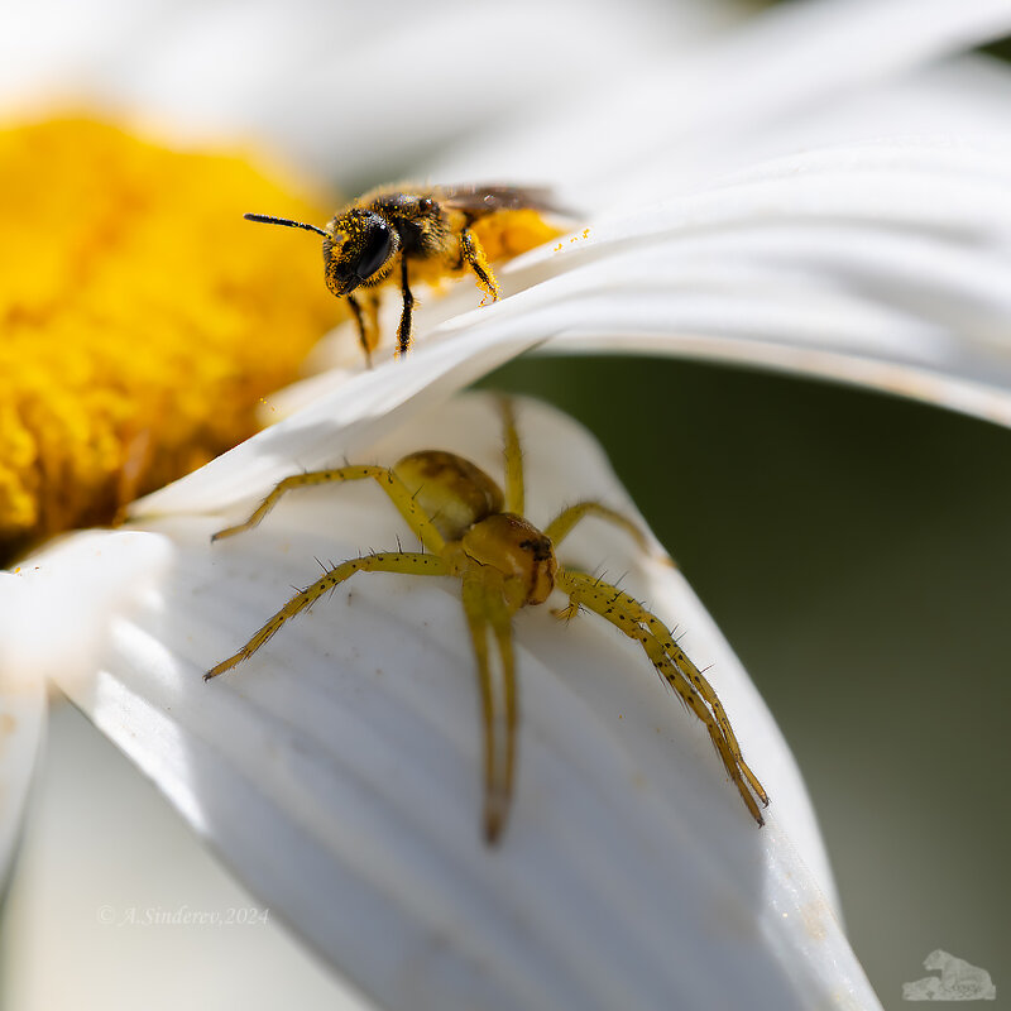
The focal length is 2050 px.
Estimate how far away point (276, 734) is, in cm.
4.4
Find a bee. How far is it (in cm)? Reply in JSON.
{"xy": [422, 244], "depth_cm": 5.4}
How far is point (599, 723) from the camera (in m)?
0.044
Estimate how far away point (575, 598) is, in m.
0.048
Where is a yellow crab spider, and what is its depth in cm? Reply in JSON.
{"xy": [501, 590], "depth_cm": 4.7}
